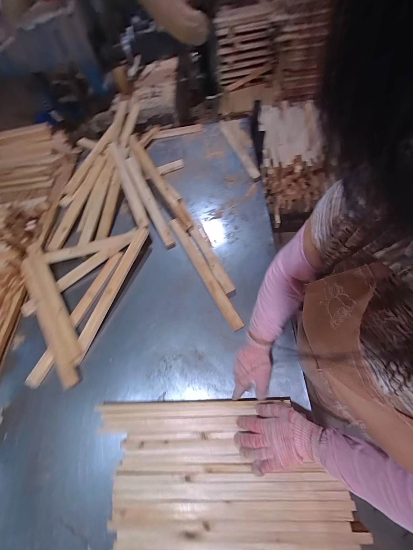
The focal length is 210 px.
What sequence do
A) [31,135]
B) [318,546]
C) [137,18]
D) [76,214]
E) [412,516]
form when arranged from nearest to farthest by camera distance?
1. [412,516]
2. [318,546]
3. [76,214]
4. [31,135]
5. [137,18]

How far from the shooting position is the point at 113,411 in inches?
20.43

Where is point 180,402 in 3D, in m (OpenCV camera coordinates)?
(-0.067, 0.326, 0.532)

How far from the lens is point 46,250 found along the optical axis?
29.87 inches

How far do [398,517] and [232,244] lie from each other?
654 mm

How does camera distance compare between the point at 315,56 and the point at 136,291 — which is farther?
the point at 315,56

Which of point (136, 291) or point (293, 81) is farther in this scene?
point (293, 81)

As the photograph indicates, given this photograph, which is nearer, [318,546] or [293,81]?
[318,546]

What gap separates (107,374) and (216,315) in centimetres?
35.8

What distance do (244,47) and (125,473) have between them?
278.8cm

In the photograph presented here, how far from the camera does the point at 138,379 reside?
1.911 feet

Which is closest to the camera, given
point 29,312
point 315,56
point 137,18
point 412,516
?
point 412,516

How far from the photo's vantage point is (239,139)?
0.98 metres

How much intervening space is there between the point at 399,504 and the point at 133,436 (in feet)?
1.60

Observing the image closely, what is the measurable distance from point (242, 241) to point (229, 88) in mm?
1884

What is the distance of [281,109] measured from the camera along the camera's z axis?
1046mm

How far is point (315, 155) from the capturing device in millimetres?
858

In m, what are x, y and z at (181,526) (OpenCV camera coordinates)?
(-0.049, 0.499, 0.410)

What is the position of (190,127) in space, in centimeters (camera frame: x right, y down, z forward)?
(-8.0, -72.4, 101.5)

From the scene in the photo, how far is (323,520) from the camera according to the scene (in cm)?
38.7

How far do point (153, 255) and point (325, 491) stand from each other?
29.06 inches

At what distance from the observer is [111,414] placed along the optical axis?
51.5 cm

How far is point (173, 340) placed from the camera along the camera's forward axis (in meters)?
0.62
